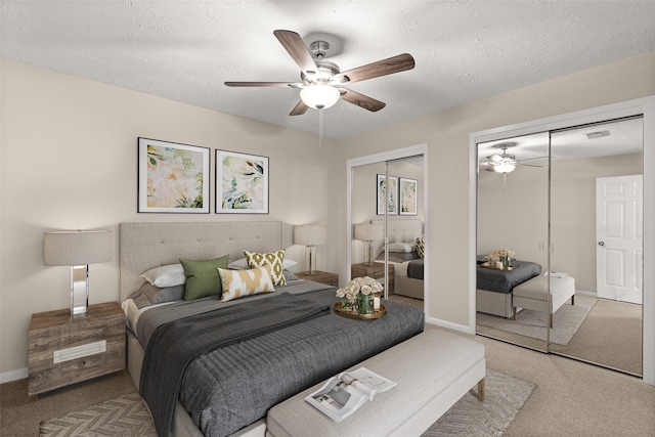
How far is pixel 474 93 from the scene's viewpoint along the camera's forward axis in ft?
10.9

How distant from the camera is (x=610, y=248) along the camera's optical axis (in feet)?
9.34

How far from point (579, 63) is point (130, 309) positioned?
176 inches

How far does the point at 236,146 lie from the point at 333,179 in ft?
5.58

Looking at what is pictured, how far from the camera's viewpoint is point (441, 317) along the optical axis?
3865mm

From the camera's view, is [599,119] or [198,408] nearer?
[198,408]

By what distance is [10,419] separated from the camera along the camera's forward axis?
2.14 metres

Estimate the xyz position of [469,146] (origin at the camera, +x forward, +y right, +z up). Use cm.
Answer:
(361, 160, 81)

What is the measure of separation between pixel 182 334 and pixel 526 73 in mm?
3496

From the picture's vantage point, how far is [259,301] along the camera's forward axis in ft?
9.18

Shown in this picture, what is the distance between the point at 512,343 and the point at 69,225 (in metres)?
4.42

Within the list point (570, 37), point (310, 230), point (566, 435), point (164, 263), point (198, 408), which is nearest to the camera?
point (198, 408)

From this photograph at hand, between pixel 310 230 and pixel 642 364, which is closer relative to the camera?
pixel 642 364

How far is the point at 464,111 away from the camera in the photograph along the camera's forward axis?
12.0 ft

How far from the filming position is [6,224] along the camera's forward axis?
257 cm

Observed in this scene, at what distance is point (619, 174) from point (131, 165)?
14.7 feet

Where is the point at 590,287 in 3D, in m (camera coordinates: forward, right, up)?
(3.01, 2.47, -0.64)

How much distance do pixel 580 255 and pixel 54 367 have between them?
4.56 metres

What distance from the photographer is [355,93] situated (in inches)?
97.4

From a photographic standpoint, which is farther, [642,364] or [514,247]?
[514,247]

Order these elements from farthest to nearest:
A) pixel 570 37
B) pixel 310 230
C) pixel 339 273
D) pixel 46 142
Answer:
pixel 339 273 → pixel 310 230 → pixel 46 142 → pixel 570 37

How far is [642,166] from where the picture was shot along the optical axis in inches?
102

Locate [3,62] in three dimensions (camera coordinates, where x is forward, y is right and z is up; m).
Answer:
(2.56, -2.59, 1.25)
